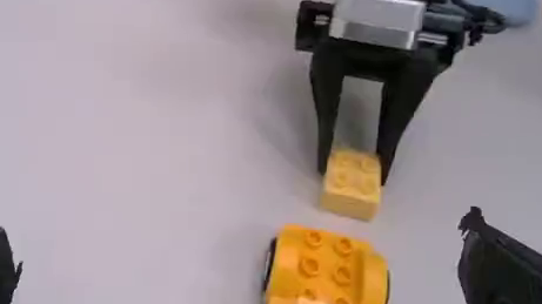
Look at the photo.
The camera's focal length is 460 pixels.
Operator: Find: distance between gripper tips and the yellow block seen at 352,186.
Robot: Around 0.20 meters
